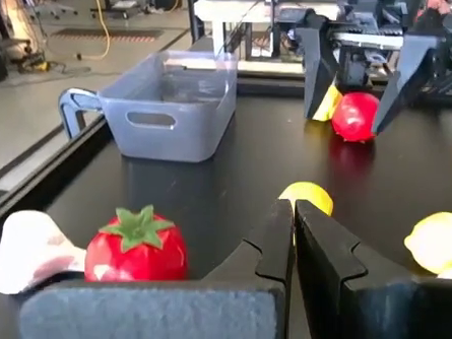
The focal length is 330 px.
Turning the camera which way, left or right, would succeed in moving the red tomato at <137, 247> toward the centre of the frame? left
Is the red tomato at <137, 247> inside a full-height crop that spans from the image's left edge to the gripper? yes
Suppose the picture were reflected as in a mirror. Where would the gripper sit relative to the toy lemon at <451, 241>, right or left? right
